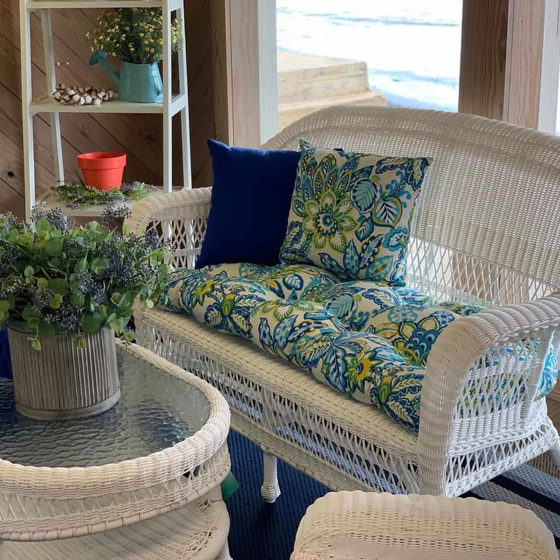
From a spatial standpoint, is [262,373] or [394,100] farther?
[394,100]

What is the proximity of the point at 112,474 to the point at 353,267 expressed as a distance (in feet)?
3.21

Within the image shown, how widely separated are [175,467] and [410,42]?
1.95 meters

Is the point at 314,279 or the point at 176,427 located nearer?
the point at 176,427

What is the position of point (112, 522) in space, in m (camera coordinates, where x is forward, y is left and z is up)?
(1.36, 0.28, -0.40)

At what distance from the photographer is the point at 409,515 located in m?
1.15

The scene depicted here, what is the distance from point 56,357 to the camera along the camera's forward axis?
149cm

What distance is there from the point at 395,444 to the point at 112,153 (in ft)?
6.77

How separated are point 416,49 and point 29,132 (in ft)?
4.69

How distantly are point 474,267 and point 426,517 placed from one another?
107cm

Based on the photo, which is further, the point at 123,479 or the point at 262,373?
the point at 262,373

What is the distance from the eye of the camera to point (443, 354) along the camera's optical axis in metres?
1.46

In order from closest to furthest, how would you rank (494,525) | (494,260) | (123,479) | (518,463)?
1. (494,525)
2. (123,479)
3. (518,463)
4. (494,260)

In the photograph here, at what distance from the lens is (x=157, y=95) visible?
3.04 m

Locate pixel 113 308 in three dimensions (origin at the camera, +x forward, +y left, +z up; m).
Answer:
(1.49, 0.30, -0.05)

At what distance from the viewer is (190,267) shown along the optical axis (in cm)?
253

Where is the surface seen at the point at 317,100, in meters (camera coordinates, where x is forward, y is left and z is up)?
(3.36, -0.15, 0.74)

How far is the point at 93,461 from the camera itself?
141cm

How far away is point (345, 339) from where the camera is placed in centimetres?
177

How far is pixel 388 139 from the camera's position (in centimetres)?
233

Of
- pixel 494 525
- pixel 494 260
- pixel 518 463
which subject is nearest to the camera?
pixel 494 525

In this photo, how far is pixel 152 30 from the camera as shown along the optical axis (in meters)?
2.97

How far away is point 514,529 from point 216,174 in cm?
152
